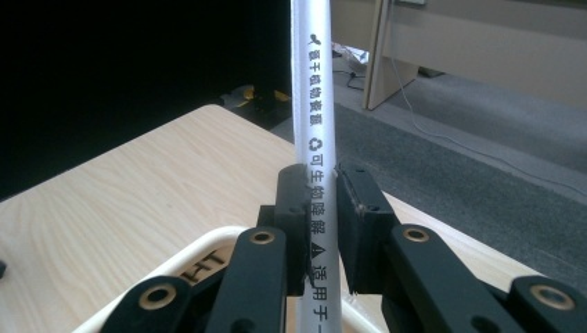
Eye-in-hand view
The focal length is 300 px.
**please estimate depth for point x=222, y=204
(Unit: cm)**
39.8 centimetres

**Where in the image do you see a sleeve, and how far from the camera (in cm)?**
x=314, y=104, 10.7 centimetres

**Along the viewing direction, how far away is point x=435, y=133, in cm?**
153.3 centimetres

